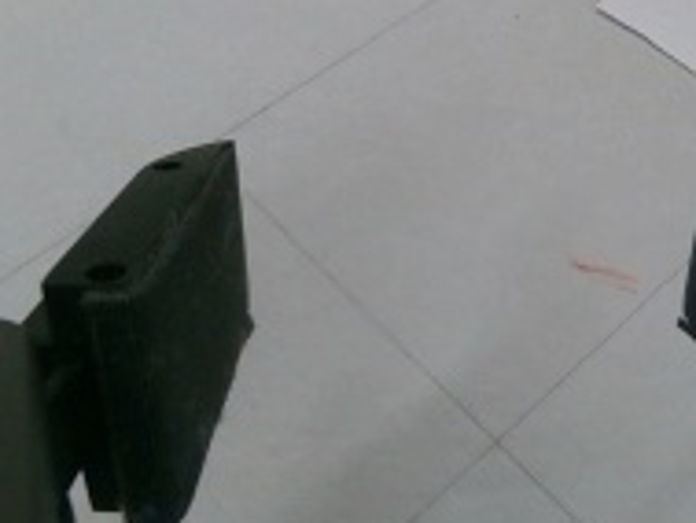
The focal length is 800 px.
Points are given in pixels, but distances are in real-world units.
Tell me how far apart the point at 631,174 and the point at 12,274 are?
0.13 m

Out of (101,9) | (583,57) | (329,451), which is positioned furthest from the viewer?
(101,9)

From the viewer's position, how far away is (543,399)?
143 millimetres

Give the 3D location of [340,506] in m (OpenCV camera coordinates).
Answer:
(-0.001, 0.042, 0.136)

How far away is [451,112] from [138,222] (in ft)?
0.35

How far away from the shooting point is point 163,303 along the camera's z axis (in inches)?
3.21

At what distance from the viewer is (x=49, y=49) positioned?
0.668ft

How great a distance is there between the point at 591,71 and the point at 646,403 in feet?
0.27

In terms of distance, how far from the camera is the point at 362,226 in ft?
0.55

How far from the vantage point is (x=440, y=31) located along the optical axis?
0.20 metres

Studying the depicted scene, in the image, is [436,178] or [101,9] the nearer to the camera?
[436,178]

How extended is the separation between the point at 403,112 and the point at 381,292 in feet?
0.16

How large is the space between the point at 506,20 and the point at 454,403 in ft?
0.33

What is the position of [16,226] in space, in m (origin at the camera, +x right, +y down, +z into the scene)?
(-0.069, -0.007, 0.175)

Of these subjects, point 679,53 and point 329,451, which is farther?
point 679,53

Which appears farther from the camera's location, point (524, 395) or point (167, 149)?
point (167, 149)

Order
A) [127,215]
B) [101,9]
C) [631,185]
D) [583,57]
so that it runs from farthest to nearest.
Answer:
[101,9] → [583,57] → [631,185] → [127,215]

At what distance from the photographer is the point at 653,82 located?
0.593ft

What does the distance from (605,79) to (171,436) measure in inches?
5.52

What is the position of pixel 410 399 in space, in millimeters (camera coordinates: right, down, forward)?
(12, 25, 145)

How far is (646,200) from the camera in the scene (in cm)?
16.4

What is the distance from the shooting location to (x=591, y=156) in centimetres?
17.1

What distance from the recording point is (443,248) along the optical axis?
162mm
